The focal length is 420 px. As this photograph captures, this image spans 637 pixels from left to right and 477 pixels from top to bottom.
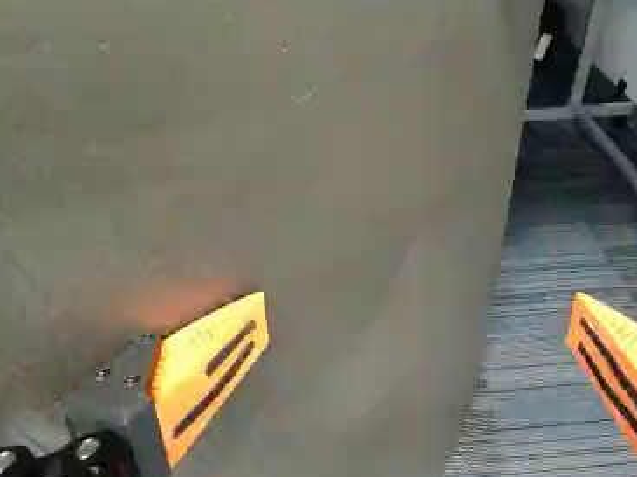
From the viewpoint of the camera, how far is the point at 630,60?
5.019ft

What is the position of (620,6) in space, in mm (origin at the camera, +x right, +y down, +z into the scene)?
(1326, -1036, 1554)

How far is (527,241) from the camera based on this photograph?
1219mm

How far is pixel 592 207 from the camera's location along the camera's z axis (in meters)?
1.269

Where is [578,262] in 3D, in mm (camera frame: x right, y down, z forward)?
(771, 76, 1126)

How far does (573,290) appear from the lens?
1.064m

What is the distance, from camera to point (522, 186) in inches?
55.06

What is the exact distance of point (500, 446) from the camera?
2.762 ft

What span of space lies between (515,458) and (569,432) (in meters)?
0.135

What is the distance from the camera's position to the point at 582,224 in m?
1.223

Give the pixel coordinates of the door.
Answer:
(180, 39)

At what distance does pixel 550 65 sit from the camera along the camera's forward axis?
81.07 inches
